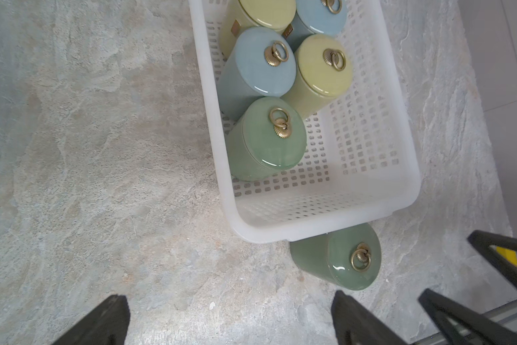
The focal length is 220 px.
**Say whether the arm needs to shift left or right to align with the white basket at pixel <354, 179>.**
right

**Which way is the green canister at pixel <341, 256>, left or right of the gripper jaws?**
right

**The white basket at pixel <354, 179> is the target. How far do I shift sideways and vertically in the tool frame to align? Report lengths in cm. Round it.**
right by 18, down by 6

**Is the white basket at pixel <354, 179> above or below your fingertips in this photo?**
above

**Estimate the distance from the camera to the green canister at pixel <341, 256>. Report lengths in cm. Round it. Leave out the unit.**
25

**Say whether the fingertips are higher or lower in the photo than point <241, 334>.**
higher

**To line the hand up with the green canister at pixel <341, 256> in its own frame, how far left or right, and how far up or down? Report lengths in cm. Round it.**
right by 12, down by 10

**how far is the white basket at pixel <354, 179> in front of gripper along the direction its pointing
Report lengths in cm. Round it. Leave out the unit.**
22

